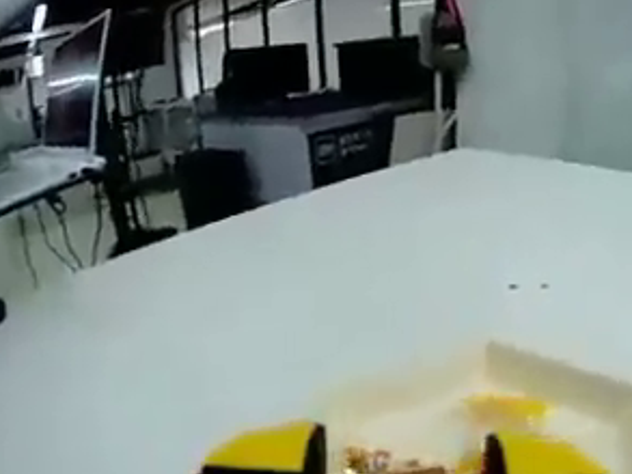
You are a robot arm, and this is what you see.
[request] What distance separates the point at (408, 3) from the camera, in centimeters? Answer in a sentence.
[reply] The depth of the point at (408, 3) is 318.5 cm.
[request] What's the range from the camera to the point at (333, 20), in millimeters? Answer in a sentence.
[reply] Relative to the camera, the point at (333, 20) sits at a depth of 3799 mm.
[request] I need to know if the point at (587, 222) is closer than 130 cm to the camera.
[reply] Yes
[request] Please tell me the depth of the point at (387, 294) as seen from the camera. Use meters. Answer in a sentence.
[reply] The camera is separated from the point at (387, 294) by 0.461 m.
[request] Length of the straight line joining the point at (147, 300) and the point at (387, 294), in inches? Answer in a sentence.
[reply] Between the point at (147, 300) and the point at (387, 294), the distance is 10.9 in.
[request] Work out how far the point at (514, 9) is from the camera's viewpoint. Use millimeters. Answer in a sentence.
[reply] The point at (514, 9) has a depth from the camera of 2050 mm.
